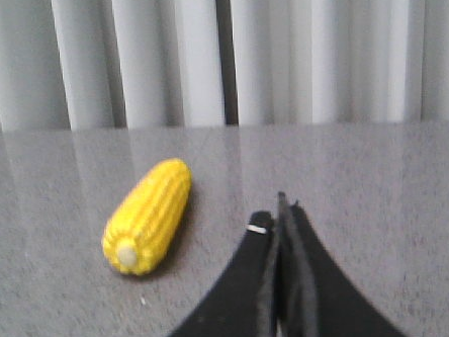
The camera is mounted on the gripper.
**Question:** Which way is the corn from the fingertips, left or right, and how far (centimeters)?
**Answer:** left 10.5 cm

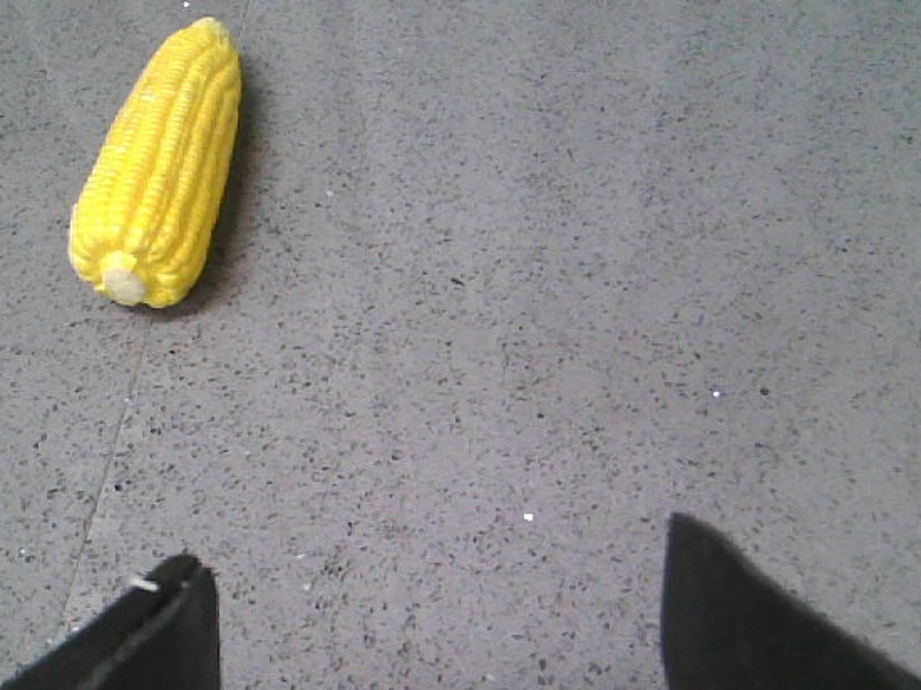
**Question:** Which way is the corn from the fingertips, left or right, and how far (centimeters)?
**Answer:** left 11.0 cm

